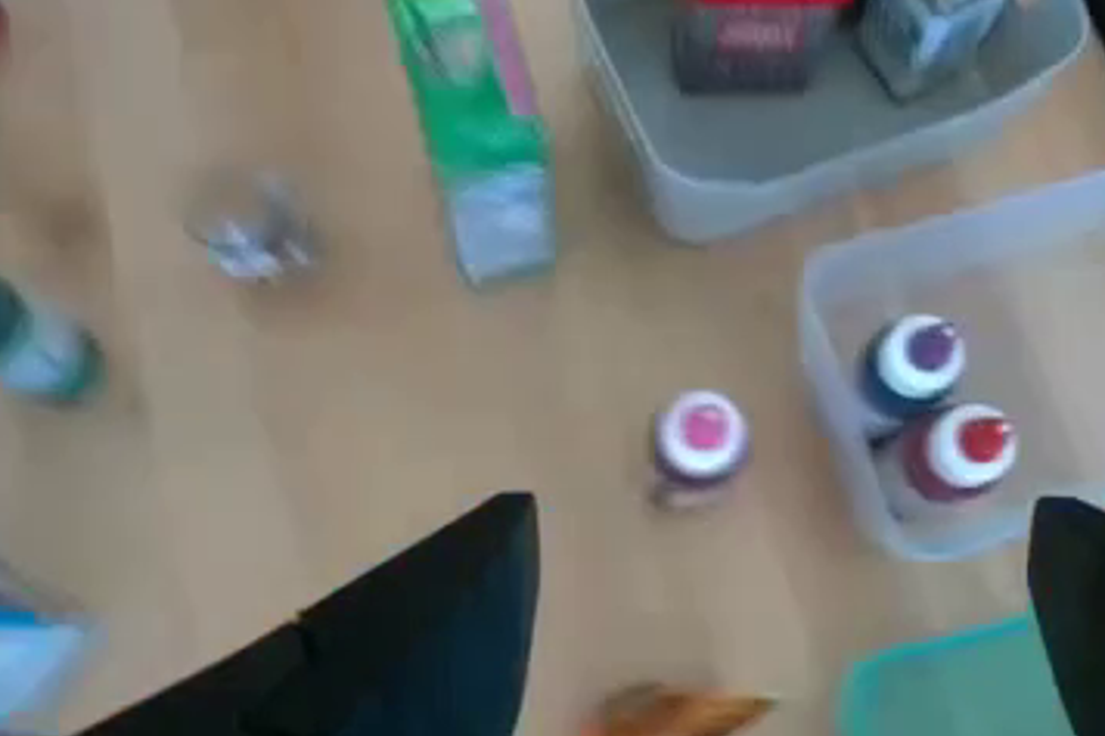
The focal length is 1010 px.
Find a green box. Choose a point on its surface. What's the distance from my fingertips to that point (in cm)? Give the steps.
Where the fingertips would meet: at (797, 542), depth ≈ 10.9 cm
Green box: at (445, 7), depth ≈ 33.8 cm
Forward = object depth - fingertip depth = 33.8 - 10.9 = 22.9 cm
Right of the fingertips ≈ -9.6 cm
Down from the fingertips ≈ -14.0 cm
Distance = √(forward² + right² + down²) = √(22.9² + (-9.6)² + (-14.0)²) = 28.5 cm
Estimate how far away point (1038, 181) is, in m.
0.480
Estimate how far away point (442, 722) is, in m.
0.078
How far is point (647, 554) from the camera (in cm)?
42.1
